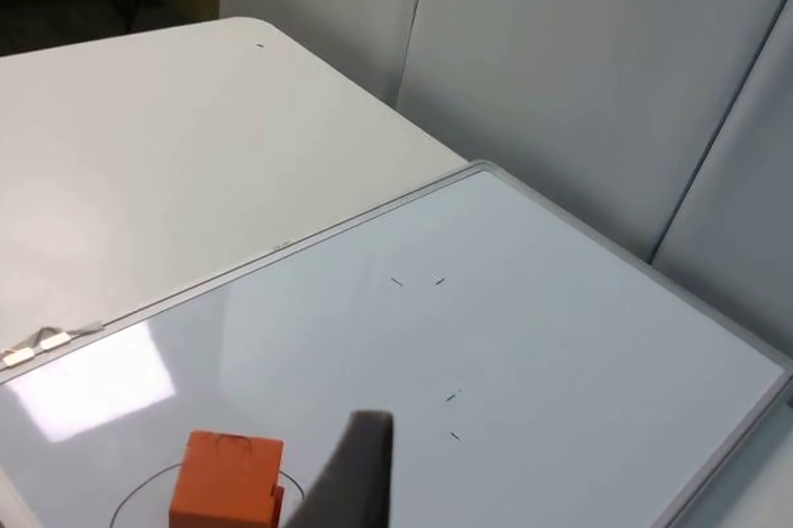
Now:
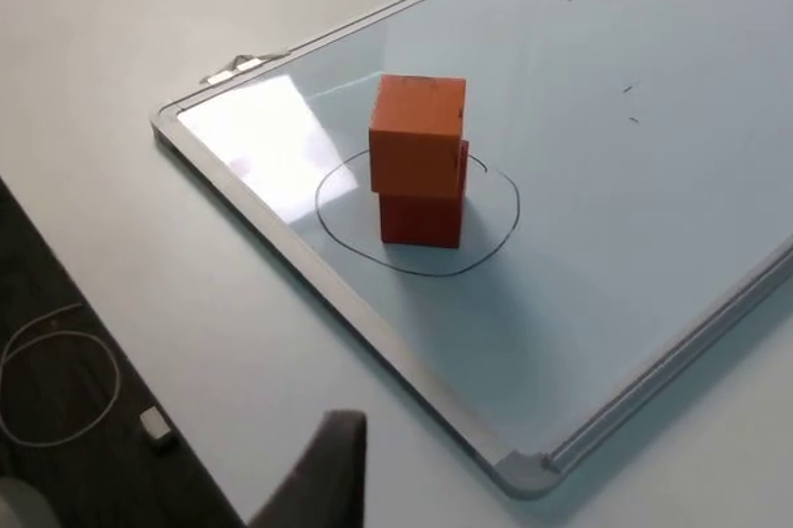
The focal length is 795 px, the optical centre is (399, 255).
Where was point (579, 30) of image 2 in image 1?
[408, 319]
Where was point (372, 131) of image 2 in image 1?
[172, 510]
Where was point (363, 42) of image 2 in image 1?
[188, 317]
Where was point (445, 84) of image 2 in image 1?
[261, 445]
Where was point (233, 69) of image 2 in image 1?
[36, 346]
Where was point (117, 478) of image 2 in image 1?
out of view
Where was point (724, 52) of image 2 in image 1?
[540, 356]
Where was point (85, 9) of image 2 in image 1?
out of view
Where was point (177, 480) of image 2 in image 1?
out of view
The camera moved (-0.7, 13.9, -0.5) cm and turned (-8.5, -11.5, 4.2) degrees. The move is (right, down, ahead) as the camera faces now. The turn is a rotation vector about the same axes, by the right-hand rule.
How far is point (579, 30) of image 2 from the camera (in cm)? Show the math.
Same point in image 1: (408, 319)
Lens distortion: small
Corrected for the turn = (408, 319) rotated by (8.5, 11.5, -4.2) degrees = (571, 194)
Shift in y = 194 - 30 = 164 px
Pixels from centre = 194 - 255 = -61 px
Depth = (focal length * move down - pixels from centre * move ahead) / shift = (795 * 13.9 - (-61) * (-0.5)) / 164 = (11050.5 - 30.5) / 164 = 11020 / 164 = 67.2 cm
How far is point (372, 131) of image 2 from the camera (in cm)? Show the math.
Same point in image 1: (172, 510)
Lens distortion: small
Corrected for the turn = (172, 510) rotated by (8.5, 11.5, -4.2) degrees = (356, 388)
Shift in y = 388 - 131 = 257 px
Pixels from centre = 388 - 255 = 133 px
Depth = (focal length * move down - pixels from centre * move ahead) / shift = (795 * 13.9 - 133 * (-0.5)) / 257 = (11050.5 - (-66.5)) / 257 = 11117 / 257 = 43.3 cm
